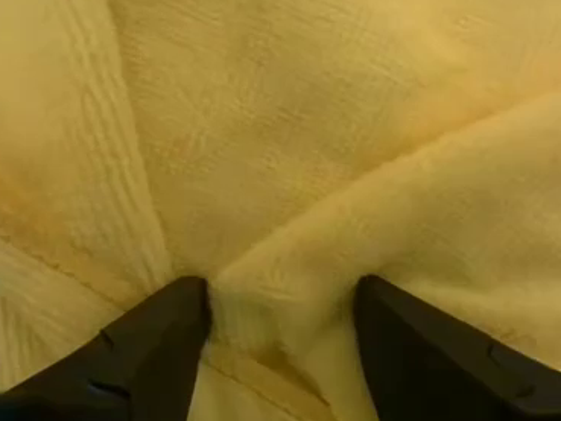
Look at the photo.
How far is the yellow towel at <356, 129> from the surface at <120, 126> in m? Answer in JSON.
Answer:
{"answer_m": 0.046}
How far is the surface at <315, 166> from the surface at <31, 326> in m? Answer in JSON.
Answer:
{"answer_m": 0.066}
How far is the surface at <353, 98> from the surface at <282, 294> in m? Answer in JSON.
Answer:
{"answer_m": 0.041}
